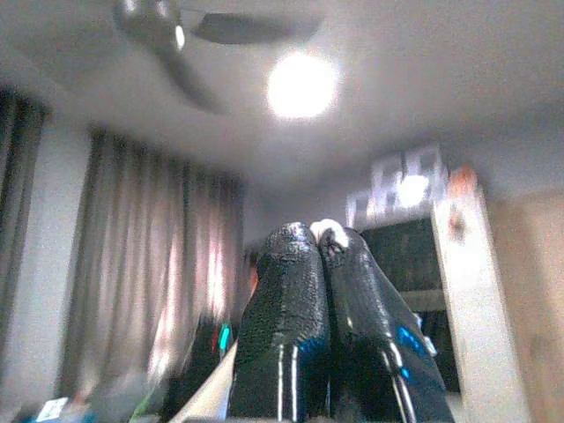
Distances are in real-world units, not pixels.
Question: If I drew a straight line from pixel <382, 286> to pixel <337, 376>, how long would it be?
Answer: Roughly 1.9 cm

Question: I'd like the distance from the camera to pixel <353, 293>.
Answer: Roughly 6.6 cm

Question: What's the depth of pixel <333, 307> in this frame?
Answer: Roughly 6.6 cm

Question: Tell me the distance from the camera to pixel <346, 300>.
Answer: Roughly 6.6 cm

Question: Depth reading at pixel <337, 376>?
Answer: Roughly 6.1 cm

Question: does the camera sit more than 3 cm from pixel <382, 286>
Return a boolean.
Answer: True

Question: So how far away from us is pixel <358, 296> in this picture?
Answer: Roughly 6.6 cm

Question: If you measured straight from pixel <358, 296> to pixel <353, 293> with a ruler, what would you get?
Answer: Roughly 0.1 cm

